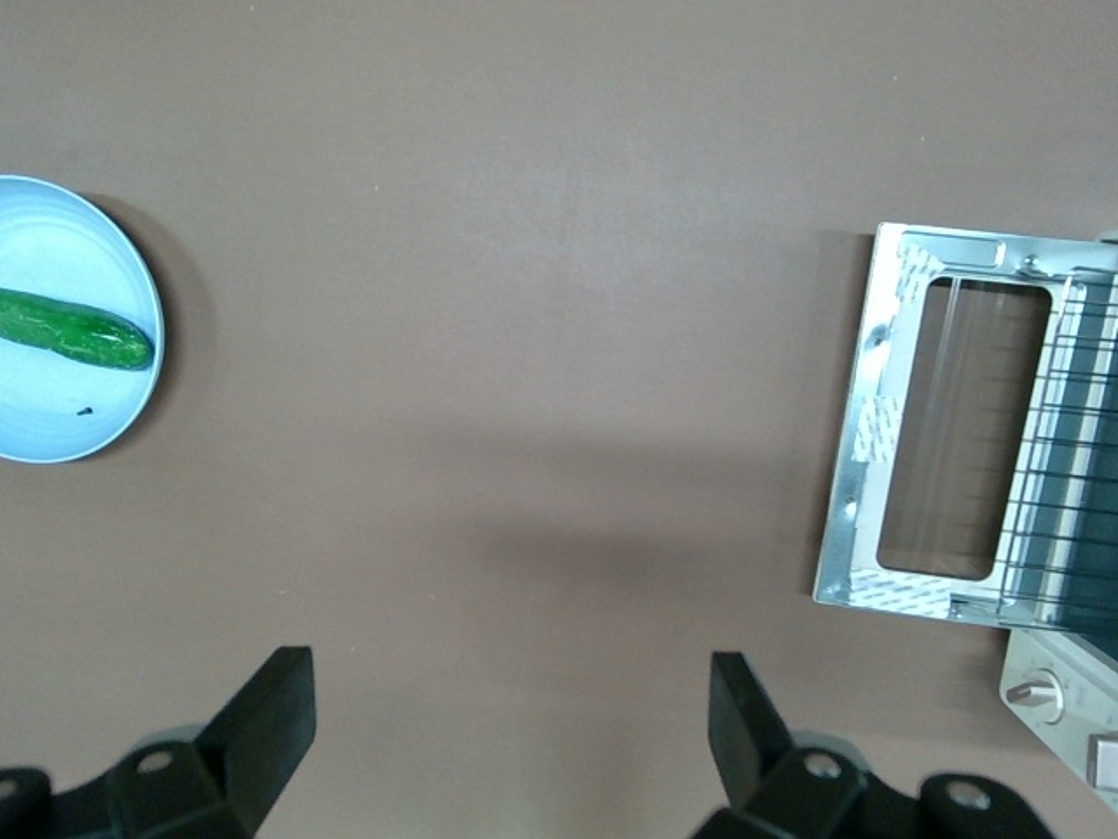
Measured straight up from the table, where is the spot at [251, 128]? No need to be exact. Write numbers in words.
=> zero centimetres
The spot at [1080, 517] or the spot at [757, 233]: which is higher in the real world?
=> the spot at [1080, 517]
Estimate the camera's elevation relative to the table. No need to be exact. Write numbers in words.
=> fifty-five centimetres
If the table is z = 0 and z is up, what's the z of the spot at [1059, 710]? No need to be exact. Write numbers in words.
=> ten centimetres
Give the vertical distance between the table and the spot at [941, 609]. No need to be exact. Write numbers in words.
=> four centimetres
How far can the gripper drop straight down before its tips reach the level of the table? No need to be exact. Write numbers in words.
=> forty centimetres
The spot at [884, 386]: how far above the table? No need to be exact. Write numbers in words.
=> four centimetres
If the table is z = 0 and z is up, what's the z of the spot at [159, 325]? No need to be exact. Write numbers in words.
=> two centimetres
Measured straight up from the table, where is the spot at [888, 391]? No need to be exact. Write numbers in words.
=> four centimetres
